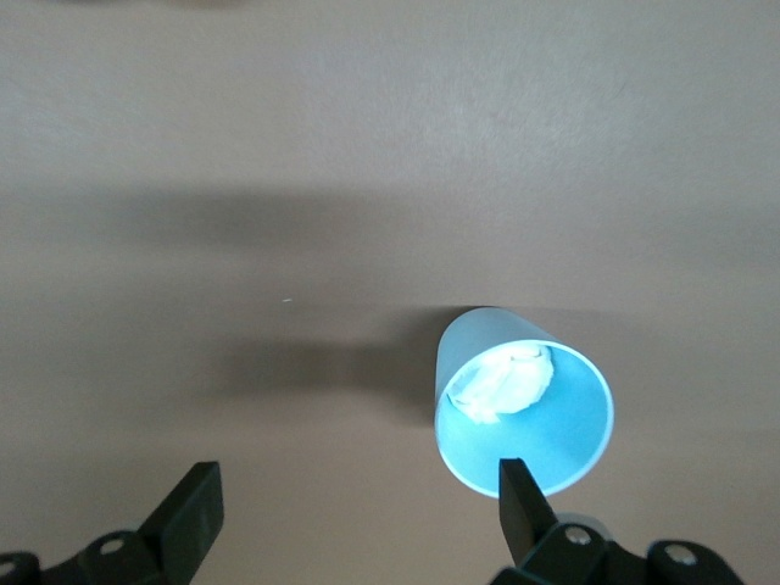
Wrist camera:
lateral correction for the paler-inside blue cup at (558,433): right: 90mm
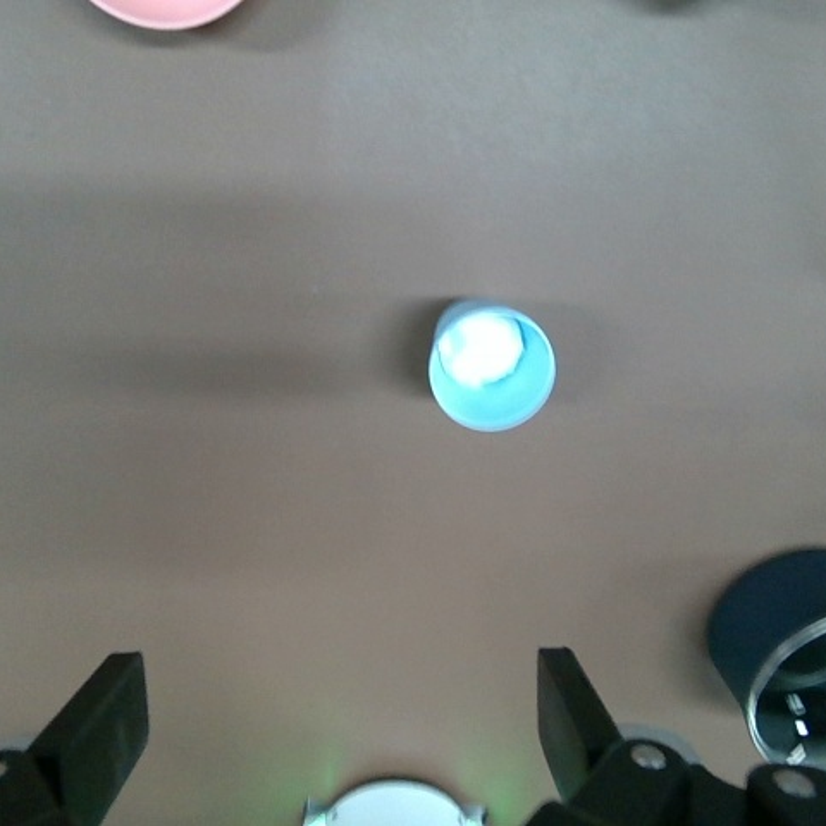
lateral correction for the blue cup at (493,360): right: 85mm
